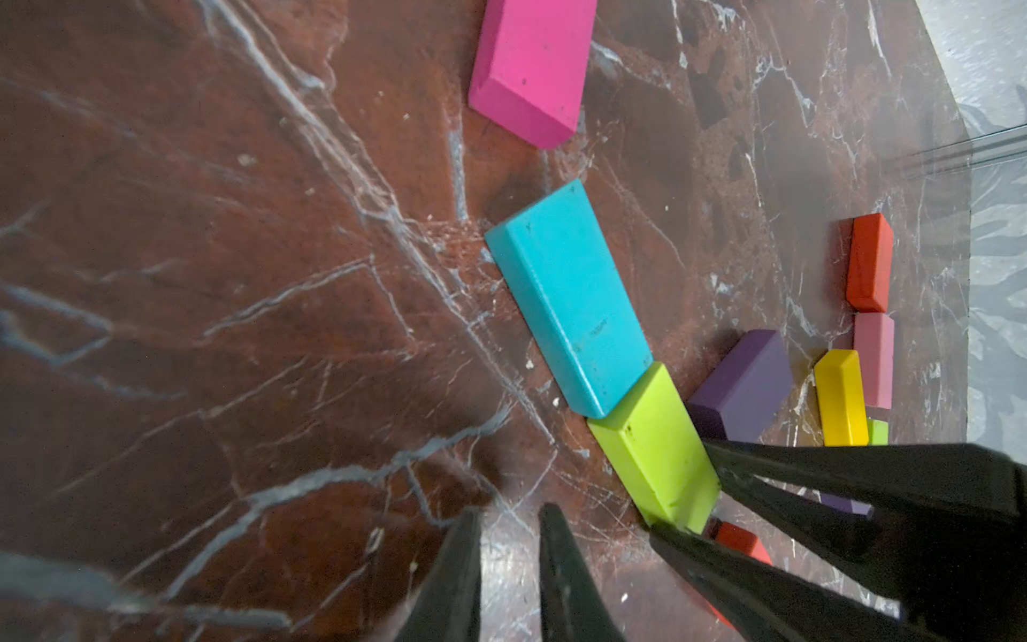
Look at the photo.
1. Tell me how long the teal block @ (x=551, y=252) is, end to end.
2.3 inches
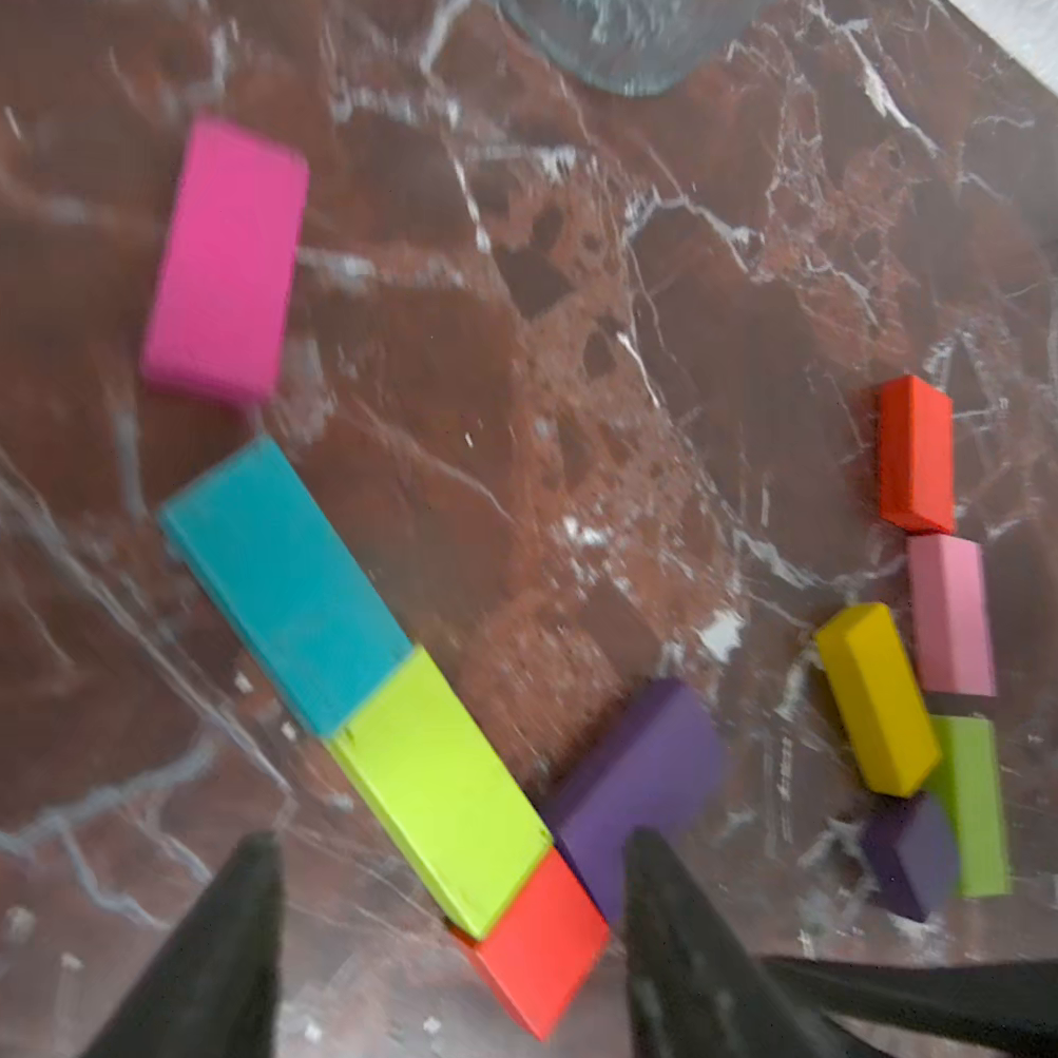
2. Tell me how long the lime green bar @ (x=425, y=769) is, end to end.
2.4 inches
